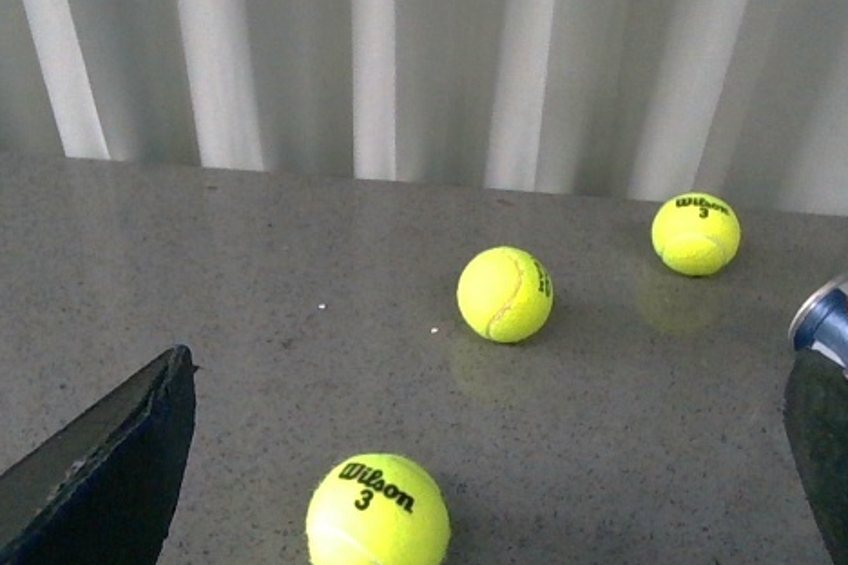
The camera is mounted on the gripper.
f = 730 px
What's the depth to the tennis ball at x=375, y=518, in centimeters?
Approximately 32.7 centimeters.
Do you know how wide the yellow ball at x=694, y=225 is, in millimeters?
Around 67 millimeters across.
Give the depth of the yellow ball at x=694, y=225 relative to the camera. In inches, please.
Depth: 22.9 inches.
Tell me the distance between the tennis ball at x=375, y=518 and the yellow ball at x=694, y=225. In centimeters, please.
It's about 37.5 centimeters.
